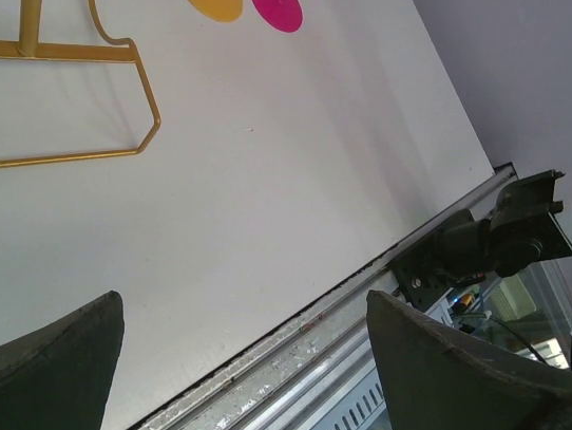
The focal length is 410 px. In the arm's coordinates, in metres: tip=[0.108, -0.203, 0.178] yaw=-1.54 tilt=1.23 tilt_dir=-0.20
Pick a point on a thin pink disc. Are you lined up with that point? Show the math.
Thin pink disc: at (287, 21)
Going straight down, the gripper lands at: (116, 337)
Gap right in the picture ~ 0.167 m
Gap up in the picture ~ 0.367 m
Picture right, in the arm's axes = (cos(yaw), sin(yaw)) = (cos(-1.54), sin(-1.54)) = (0.031, -1.000)
Picture up, in the arm's axes = (-sin(yaw), cos(yaw)) = (1.000, 0.031)
Move = gap right * picture right + gap up * picture up = 0.167 * (0.031, -1.000) + 0.367 * (1.000, 0.031) = (0.372, -0.156) m
New position = tip + move = (0.108, -0.203) + (0.372, -0.156) = (0.480, -0.359) m
Distance to move = sqrt(0.372**2 + (-0.156)**2) = 0.403 m
Lined up (within 0.02 m)? 0.403 >= 0.02, so no
